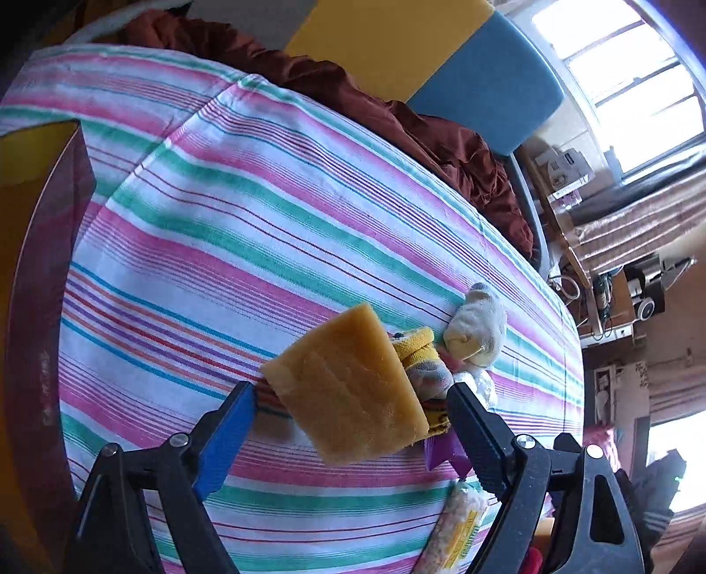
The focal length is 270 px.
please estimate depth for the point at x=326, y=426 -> 0.111 m
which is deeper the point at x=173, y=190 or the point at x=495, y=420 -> The point at x=173, y=190
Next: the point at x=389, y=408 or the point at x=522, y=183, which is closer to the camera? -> The point at x=389, y=408
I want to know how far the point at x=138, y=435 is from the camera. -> 0.092 m
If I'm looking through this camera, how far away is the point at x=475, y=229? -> 0.318 m
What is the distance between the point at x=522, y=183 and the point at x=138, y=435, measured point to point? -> 0.946 m
